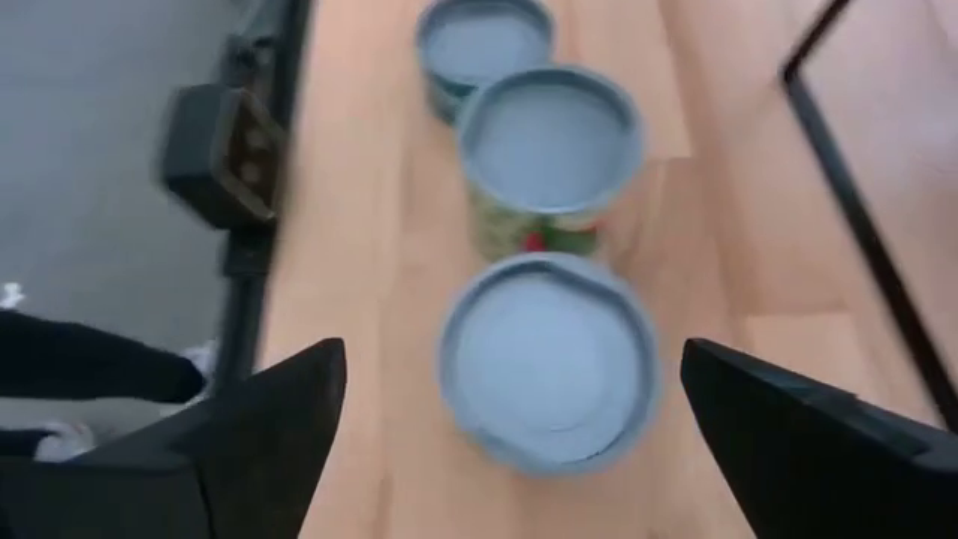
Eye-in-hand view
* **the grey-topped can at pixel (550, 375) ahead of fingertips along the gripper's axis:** 26 millimetres.
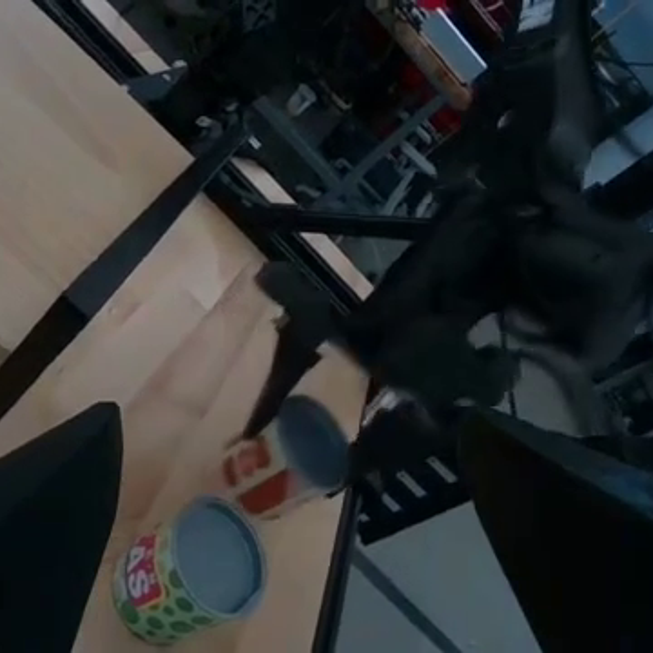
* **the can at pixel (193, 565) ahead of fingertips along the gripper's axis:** 147 millimetres.
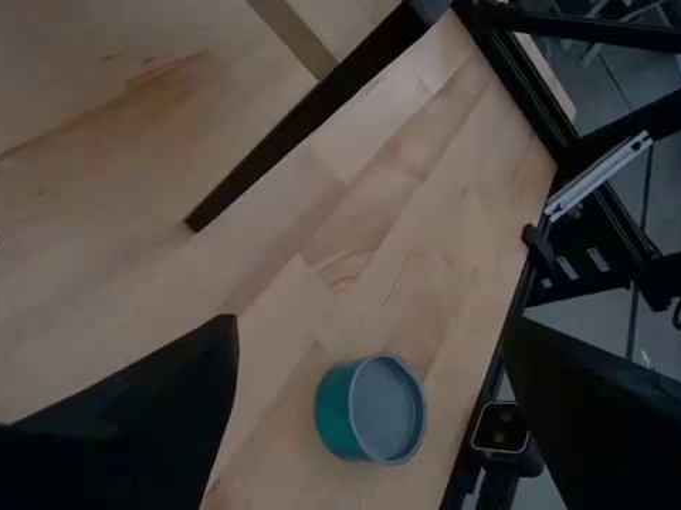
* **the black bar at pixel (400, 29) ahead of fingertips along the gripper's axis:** 51 millimetres.
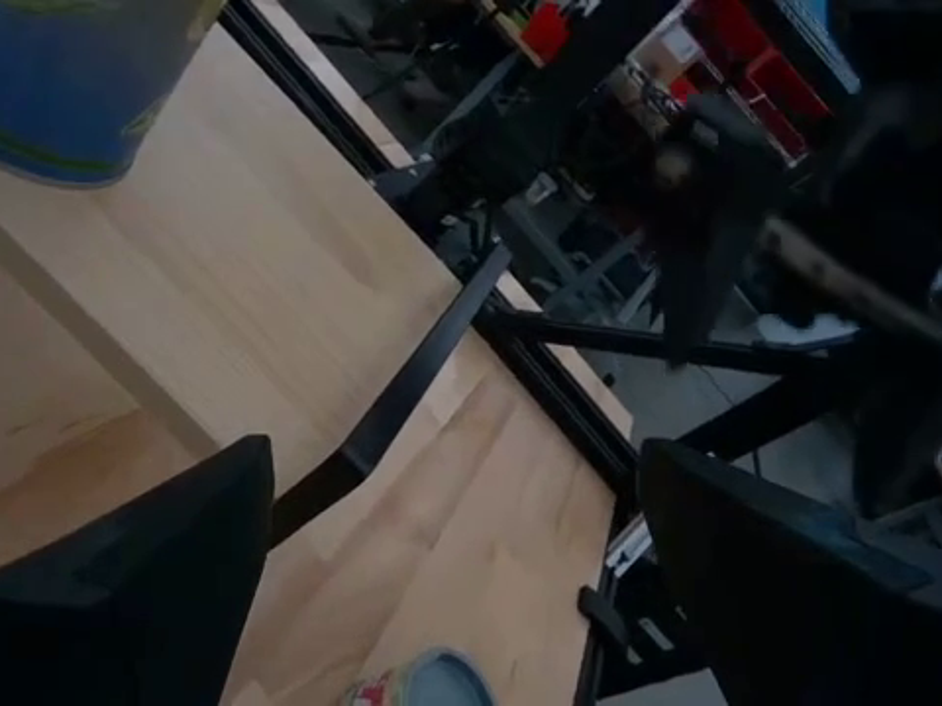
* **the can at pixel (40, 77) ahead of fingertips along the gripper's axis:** 84 millimetres.
